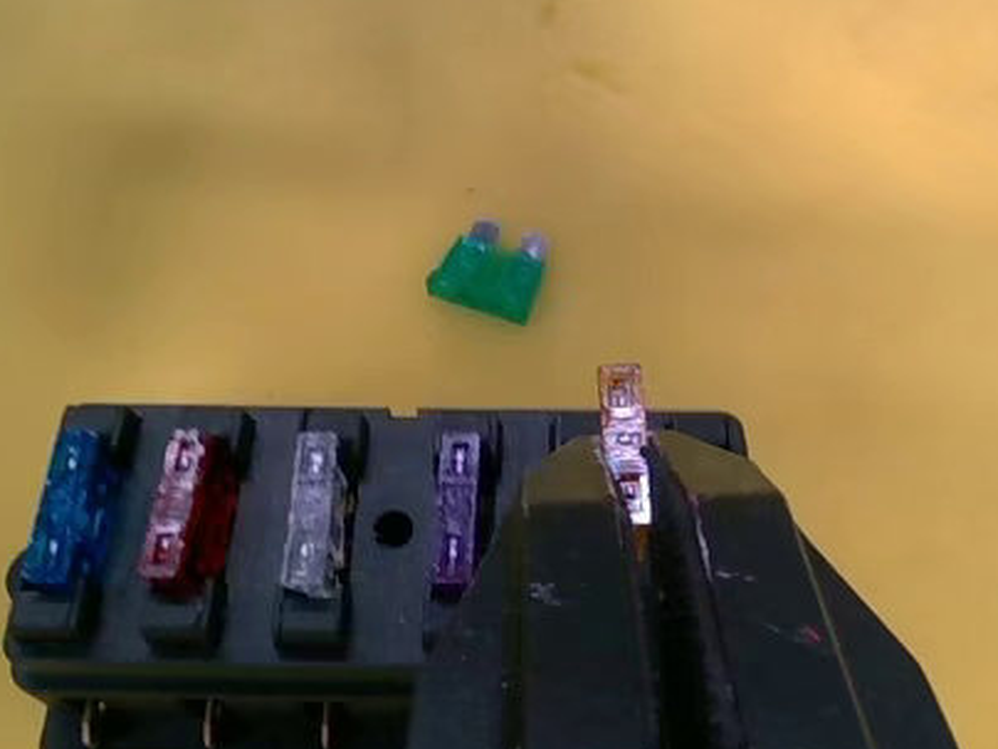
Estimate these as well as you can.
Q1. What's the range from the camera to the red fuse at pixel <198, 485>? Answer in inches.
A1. Around 4.6 in

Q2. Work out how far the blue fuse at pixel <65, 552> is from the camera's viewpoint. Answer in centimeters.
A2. Around 11.4 cm

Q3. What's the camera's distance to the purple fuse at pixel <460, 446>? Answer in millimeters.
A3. Around 123 mm

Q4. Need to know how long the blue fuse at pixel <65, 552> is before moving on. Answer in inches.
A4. Around 0.8 in

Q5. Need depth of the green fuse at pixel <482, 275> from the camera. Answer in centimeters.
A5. Around 16.7 cm

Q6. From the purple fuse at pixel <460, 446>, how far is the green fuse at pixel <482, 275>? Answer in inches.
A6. Around 2.0 in

